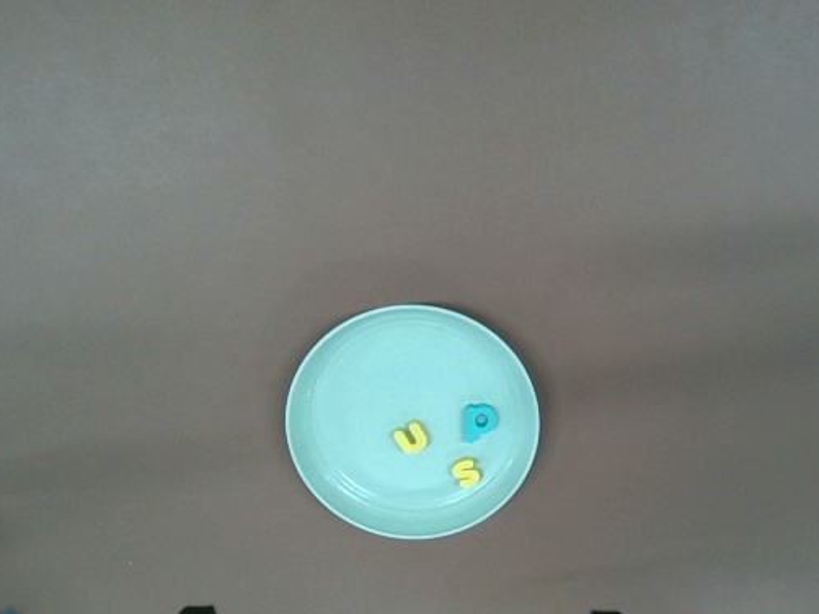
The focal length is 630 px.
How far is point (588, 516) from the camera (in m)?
0.549
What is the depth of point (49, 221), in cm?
46.1
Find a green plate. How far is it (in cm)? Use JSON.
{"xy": [349, 394], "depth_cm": 50.4}
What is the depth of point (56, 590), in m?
0.577
